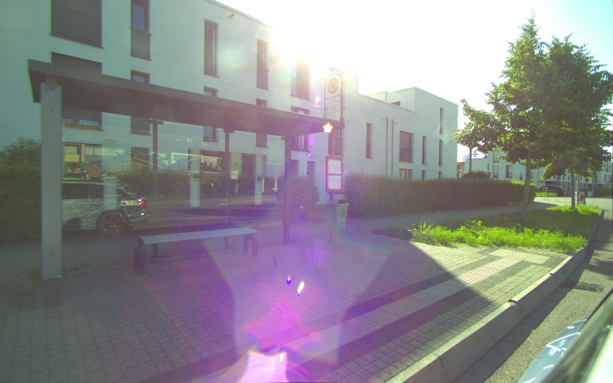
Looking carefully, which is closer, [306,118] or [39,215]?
[306,118]

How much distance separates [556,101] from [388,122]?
13.4 m

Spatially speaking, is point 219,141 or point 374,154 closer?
point 219,141

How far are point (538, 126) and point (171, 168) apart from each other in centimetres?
1390

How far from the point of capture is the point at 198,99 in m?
3.91

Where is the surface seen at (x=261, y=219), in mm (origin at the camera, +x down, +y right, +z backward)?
(921, -1257, -9754)

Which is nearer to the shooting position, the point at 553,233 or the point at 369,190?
the point at 553,233

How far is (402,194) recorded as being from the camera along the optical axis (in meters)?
14.0

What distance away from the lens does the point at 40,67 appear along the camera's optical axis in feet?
9.66

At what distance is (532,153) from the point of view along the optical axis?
1150cm

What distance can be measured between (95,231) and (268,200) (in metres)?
4.44

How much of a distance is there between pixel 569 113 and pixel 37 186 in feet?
46.4

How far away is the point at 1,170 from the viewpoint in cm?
585

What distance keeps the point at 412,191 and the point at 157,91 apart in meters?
12.9

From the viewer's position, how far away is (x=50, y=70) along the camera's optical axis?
3.00 metres

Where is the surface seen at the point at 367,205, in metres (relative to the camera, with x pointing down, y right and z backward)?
(0.68, 2.56, -12.46)

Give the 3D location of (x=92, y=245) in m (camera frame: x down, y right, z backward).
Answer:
(1.03, -3.92, -5.90)

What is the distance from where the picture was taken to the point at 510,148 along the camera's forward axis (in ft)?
38.4

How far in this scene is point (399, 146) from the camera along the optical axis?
80.2 feet

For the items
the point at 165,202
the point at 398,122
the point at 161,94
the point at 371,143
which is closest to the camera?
the point at 161,94

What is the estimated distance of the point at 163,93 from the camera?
3730 mm

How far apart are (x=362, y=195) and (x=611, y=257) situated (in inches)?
275

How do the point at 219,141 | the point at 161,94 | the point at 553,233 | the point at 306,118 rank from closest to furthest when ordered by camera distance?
1. the point at 161,94
2. the point at 306,118
3. the point at 553,233
4. the point at 219,141
